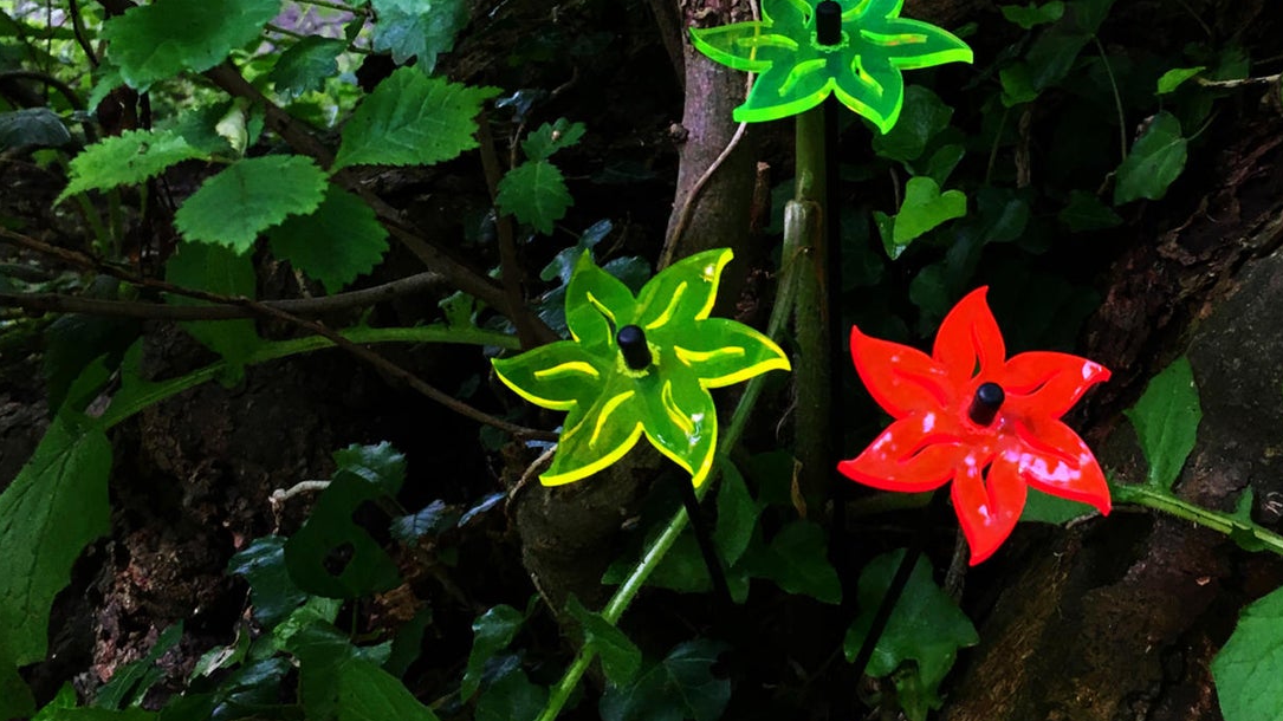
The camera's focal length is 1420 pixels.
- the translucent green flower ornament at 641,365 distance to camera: 0.34m
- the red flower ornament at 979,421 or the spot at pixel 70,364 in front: the red flower ornament at 979,421
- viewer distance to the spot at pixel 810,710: 0.51m
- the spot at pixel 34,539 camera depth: 0.49m
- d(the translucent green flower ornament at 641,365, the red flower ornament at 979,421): 0.08m
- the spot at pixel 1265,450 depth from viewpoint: 0.43m
